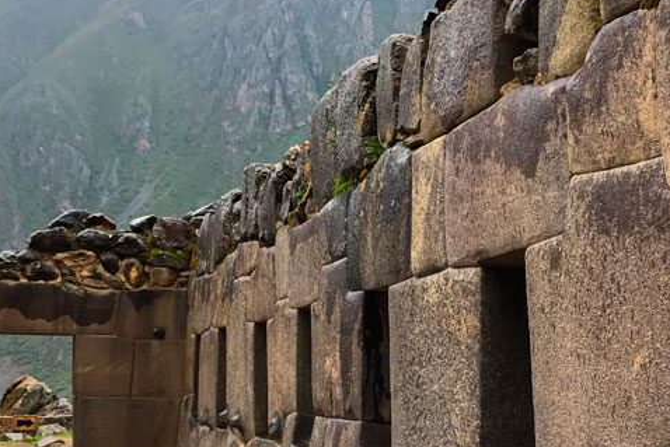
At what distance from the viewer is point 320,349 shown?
16.4ft

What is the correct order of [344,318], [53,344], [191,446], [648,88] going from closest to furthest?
[648,88], [344,318], [191,446], [53,344]

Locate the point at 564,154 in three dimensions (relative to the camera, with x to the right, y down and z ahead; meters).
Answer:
(0.59, -0.18, 2.58)

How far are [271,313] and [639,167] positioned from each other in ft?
14.6

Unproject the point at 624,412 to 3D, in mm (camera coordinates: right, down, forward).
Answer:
(649, 424, 2187)

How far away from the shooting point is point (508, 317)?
3.10 m

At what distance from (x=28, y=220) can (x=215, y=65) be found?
16522mm

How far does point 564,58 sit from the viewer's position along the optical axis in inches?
105

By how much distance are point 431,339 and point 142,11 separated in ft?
235

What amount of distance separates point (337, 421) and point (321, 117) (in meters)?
1.59

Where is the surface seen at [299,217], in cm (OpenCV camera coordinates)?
(-20, -3, 589)

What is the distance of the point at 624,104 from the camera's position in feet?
7.55

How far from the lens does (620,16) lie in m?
2.37

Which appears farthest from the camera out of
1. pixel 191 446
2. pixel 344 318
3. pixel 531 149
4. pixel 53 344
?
pixel 53 344

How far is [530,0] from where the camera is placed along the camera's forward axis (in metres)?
2.97

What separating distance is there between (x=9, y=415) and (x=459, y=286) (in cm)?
1932

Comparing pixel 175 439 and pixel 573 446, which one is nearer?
pixel 573 446

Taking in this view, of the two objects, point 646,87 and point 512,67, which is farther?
point 512,67

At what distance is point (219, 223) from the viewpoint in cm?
901

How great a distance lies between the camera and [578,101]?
2503mm

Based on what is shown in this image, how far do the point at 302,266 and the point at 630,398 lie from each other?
3539mm

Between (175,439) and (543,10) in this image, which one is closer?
(543,10)

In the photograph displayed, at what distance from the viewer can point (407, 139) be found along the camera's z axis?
3.92 meters
